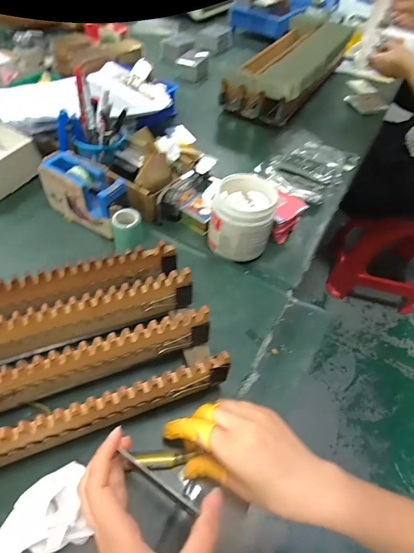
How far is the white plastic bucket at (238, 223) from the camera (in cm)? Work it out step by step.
Opposite edges: (241, 173), (241, 262)
True size ~ 14.1 cm
Size in the image = 262 - 173 = 89 px
Focal length ~ 330 px
Depth = focal length * true size / size in the image = 330 * 14.1 / 89 = 52.3 cm
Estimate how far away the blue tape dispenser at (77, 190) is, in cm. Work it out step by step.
Opposite edges: (40, 163), (126, 206)
True size ~ 14.7 cm
Size in the image = sqrt((126 - 40)**2 + (206 - 163)**2) = 96 px
Depth = focal length * true size / size in the image = 330 * 14.7 / 96 = 50.5 cm
